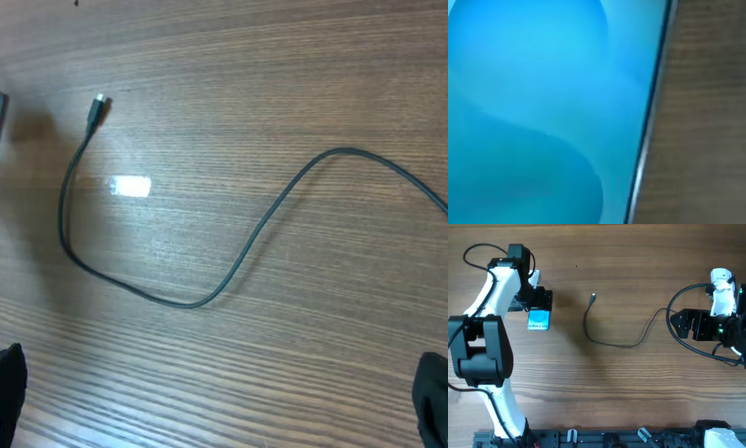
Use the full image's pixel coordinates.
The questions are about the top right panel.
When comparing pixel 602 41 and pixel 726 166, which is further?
pixel 726 166

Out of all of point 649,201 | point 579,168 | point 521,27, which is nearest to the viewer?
point 521,27

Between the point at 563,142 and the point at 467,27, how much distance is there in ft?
0.13

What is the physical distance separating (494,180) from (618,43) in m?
0.05

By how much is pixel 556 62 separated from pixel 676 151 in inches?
2.06

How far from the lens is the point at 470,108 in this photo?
109 mm

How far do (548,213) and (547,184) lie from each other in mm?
10

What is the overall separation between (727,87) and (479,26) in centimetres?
7.4

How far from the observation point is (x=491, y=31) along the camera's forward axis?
0.10m

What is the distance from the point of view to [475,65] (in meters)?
0.10

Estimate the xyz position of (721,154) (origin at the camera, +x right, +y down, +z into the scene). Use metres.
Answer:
(0.037, 0.013, 0.145)

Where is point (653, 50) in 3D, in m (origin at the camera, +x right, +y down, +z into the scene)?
(0.014, -0.016, 0.114)

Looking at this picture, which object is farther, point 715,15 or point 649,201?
point 649,201

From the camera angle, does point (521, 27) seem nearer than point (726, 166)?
Yes

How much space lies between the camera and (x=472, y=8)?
9.9 centimetres

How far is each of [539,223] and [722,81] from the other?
67 millimetres

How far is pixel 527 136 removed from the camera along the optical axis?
0.12 meters

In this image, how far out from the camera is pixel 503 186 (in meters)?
0.12

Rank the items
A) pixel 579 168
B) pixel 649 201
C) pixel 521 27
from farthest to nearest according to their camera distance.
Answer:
pixel 649 201, pixel 579 168, pixel 521 27

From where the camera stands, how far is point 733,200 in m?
0.15

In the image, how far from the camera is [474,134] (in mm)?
113

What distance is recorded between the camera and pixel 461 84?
4.17 inches

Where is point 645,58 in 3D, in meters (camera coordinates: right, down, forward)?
(0.012, -0.014, 0.115)
